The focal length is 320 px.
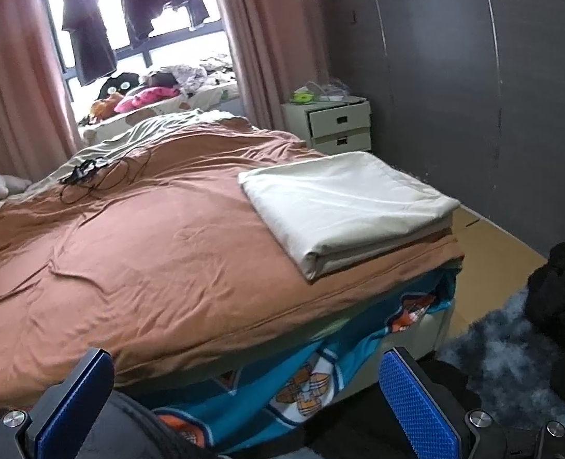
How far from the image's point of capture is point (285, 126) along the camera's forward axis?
2026 mm

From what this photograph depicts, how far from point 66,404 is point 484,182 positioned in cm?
154.5

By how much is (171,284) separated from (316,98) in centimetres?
167.1

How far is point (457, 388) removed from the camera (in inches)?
23.89

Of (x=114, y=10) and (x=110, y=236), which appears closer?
(x=110, y=236)

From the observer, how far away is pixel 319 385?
19.97 inches

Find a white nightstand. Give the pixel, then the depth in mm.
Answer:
(337, 126), 1790 mm

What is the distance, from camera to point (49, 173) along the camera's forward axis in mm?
1633

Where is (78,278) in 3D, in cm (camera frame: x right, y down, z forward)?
(-43.6, 9.8, 57.8)

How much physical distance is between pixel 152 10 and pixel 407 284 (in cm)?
239.6

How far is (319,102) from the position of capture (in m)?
1.83

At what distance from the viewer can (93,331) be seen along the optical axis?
42.4 cm

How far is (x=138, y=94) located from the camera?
1881mm

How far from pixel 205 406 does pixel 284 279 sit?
0.27m

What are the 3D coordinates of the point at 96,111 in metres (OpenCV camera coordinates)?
(-1.339, -0.917, 1.962)

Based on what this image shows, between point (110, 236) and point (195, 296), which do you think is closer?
point (195, 296)

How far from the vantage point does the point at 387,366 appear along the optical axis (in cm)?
11.0

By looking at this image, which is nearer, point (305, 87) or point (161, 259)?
point (161, 259)
